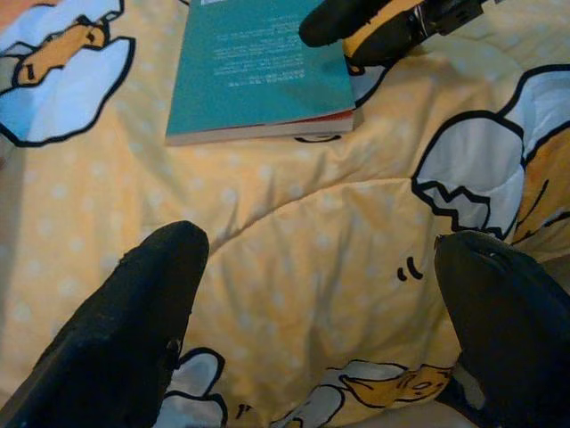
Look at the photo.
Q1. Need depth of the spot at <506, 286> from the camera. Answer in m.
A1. About 0.073 metres

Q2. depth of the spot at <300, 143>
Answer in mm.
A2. About 267 millimetres

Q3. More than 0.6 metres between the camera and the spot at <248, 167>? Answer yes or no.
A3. No

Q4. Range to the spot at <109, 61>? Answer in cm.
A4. About 32.4 centimetres

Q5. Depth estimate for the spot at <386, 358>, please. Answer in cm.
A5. About 40.6 centimetres

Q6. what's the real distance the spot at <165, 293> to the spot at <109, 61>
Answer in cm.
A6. About 32.1 centimetres

